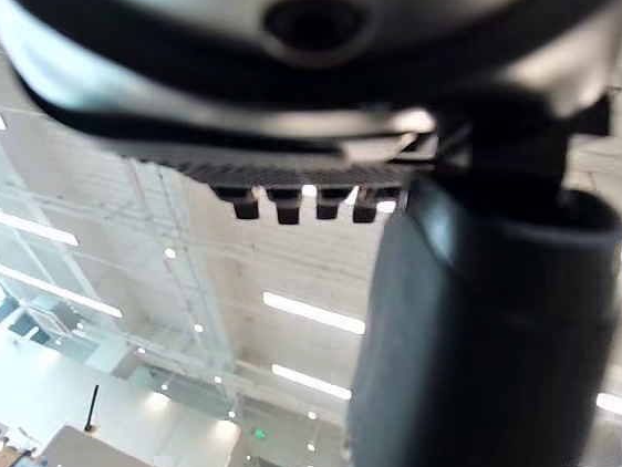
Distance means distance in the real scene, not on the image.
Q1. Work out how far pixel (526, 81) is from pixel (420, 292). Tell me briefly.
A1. The distance is about 35 mm.

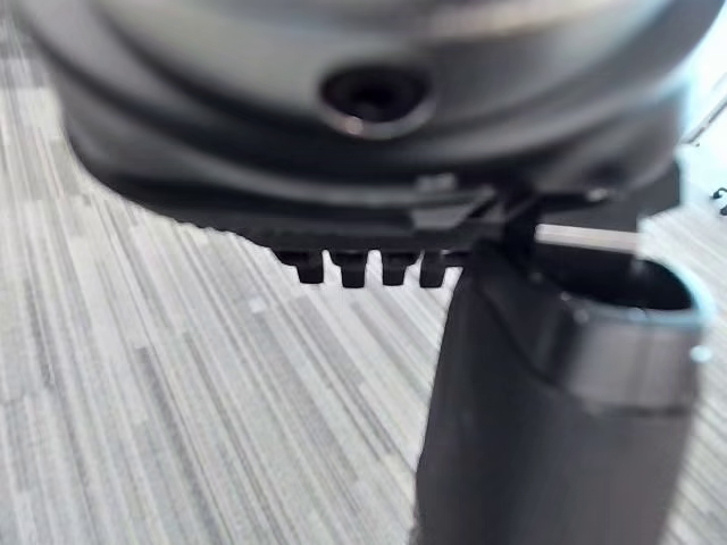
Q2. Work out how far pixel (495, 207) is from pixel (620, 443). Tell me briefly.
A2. The distance is about 34 mm.

